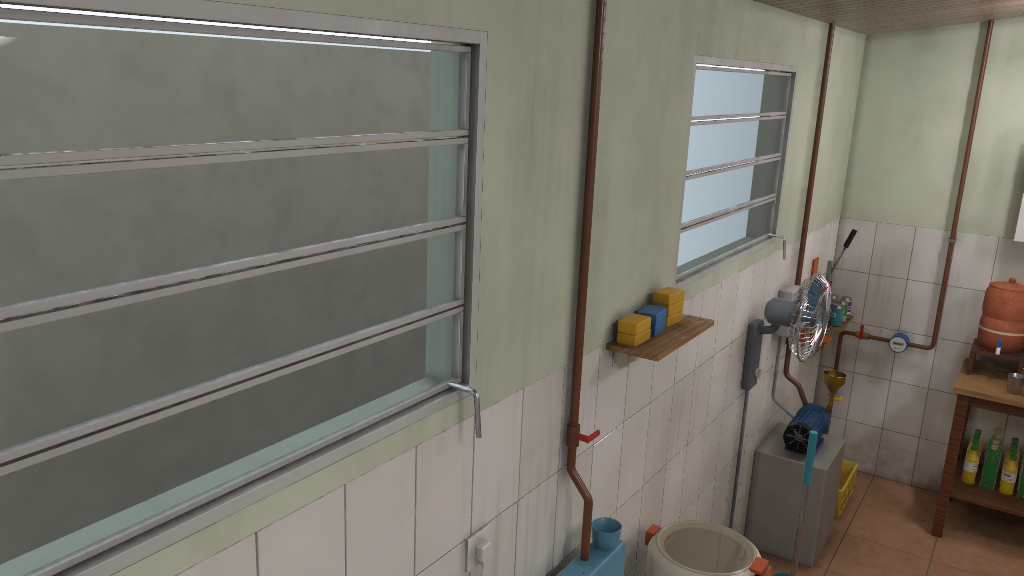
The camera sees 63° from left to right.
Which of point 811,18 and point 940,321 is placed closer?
point 811,18

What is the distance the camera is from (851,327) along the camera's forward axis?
4835 mm

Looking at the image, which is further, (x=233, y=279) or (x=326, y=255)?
(x=326, y=255)

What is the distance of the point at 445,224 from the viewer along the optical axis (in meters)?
1.633

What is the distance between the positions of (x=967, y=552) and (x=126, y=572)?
13.844ft

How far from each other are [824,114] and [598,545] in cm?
264.3

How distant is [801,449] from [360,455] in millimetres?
2916

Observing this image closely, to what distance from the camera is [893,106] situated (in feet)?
14.746

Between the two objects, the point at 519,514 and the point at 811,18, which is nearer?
the point at 519,514

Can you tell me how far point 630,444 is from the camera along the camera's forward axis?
2.621m

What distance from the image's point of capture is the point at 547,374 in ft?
6.778

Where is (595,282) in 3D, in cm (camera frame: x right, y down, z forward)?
(22.2, -1.5, 220.5)

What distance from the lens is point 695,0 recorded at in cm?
244.4

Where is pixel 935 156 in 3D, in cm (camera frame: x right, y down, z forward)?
(226.3, -70.3, 443.0)

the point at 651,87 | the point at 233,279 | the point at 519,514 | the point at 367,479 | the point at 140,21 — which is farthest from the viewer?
the point at 651,87

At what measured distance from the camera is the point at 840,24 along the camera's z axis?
3857 millimetres

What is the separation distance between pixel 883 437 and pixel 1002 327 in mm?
1024

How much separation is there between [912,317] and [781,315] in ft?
5.470

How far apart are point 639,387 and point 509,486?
2.440ft

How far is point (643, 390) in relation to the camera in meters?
2.635

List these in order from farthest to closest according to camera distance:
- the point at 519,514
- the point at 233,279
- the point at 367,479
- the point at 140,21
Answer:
the point at 519,514 > the point at 367,479 > the point at 233,279 > the point at 140,21

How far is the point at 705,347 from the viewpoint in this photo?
309.0cm

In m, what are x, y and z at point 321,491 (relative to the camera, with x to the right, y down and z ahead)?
(-0.330, 0.352, 1.436)
